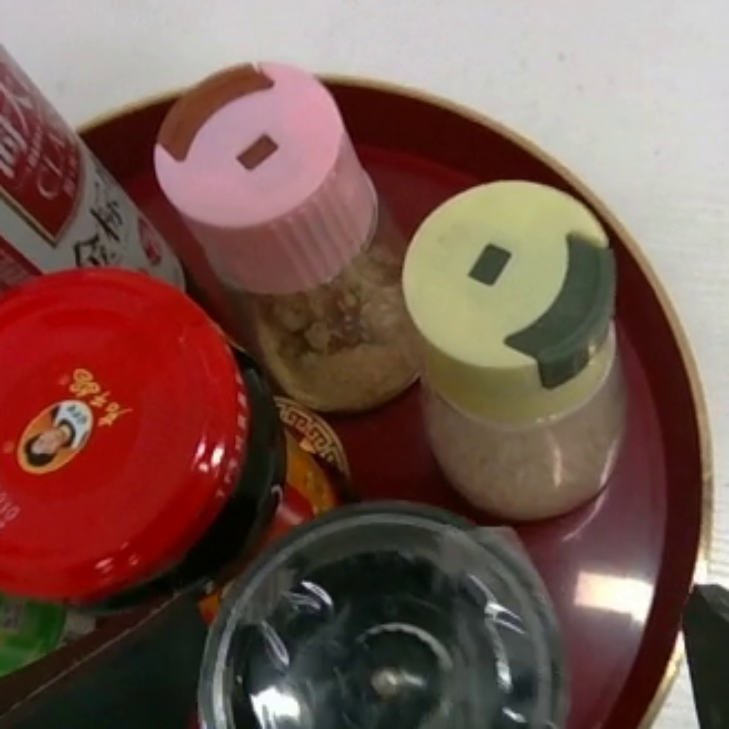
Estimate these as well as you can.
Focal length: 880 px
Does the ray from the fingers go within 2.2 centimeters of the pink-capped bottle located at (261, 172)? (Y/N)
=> N.
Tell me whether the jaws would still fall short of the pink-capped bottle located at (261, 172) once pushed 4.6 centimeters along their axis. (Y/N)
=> Y.
